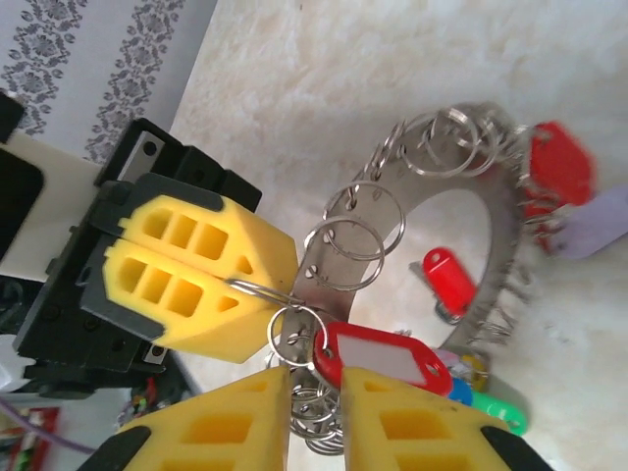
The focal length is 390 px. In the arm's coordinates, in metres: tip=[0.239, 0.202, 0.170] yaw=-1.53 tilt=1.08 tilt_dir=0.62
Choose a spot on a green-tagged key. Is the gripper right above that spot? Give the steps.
Green-tagged key: pixel (500, 406)
Where the gripper would land: (536, 387)
Error right in the picture ≈ -0.013 m
Error up in the picture ≈ -0.008 m
Picture right, in the arm's axes = (cos(yaw), sin(yaw)) = (cos(-1.53), sin(-1.53)) = (0.041, -0.999)
Picture up, in the arm's axes = (-sin(yaw), cos(yaw)) = (0.999, 0.041)
Move = error right · picture right + error up · picture up = -0.013 · (0.041, -0.999) + (-0.008) · (0.999, 0.041) = (-0.009, 0.013) m
New position = tip + move = (0.239, 0.202) + (-0.009, 0.013) = (0.230, 0.215) m
Length of the move = √((-0.009)² + 0.013²) = 0.016 m
Lined up (within 0.02 m)? 0.016 < 0.02, so yes
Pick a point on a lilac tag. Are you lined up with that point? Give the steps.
Lilac tag: pixel (599, 223)
Where the gripper would land: (536, 387)
Error right in the picture ≈ 0.047 m
Error up in the picture ≈ 0.076 m
Picture right, in the arm's axes = (cos(yaw), sin(yaw)) = (cos(-1.53), sin(-1.53)) = (0.041, -0.999)
Picture up, in the arm's axes = (-sin(yaw), cos(yaw)) = (0.999, 0.041)
Move = error right · picture right + error up · picture up = 0.047 · (0.041, -0.999) + 0.076 · (0.999, 0.041) = (0.078, -0.044) m
New position = tip + move = (0.239, 0.202) + (0.078, -0.044) = (0.317, 0.158) m
Length of the move = √(0.078² + (-0.044)²) = 0.090 m
Lined up (within 0.02 m)? 0.090 ≥ 0.02, so no
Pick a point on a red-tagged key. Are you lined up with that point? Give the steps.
Red-tagged key: pixel (445, 264)
Where the gripper would land: (536, 387)
Error right in the picture ≈ -0.036 m
Error up in the picture ≈ 0.075 m
Picture right, in the arm's axes = (cos(yaw), sin(yaw)) = (cos(-1.53), sin(-1.53)) = (0.041, -0.999)
Picture up, in the arm's axes = (-sin(yaw), cos(yaw)) = (0.999, 0.041)
Move = error right · picture right + error up · picture up = -0.036 · (0.041, -0.999) + 0.075 · (0.999, 0.041) = (0.073, 0.039) m
New position = tip + move = (0.239, 0.202) + (0.073, 0.039) = (0.312, 0.241) m
Length of the move = √(0.073² + 0.039²) = 0.083 m
Lined up (within 0.02 m)? 0.083 ≥ 0.02, so no
